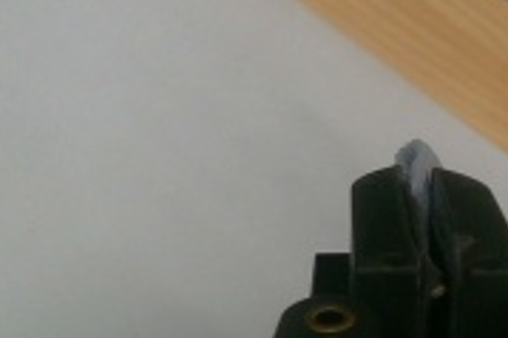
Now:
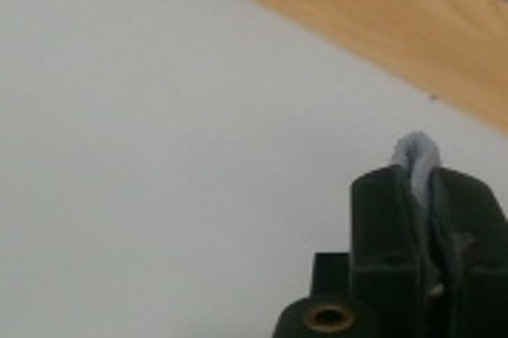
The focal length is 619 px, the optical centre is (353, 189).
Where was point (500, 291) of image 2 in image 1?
on the gripper
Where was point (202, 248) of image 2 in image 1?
out of view
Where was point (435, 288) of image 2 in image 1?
on the gripper
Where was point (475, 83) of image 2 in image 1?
out of view
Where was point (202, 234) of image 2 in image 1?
out of view
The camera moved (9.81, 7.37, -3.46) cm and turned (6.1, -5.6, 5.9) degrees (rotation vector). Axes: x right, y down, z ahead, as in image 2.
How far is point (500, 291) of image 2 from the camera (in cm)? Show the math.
Match in image 1: it moves with the camera, so can't triangulate
Depth by eye ≈ 7.7 cm
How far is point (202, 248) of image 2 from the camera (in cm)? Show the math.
Match in image 1: out of view, so can't triangulate
Depth by eye ≈ 22.5 cm
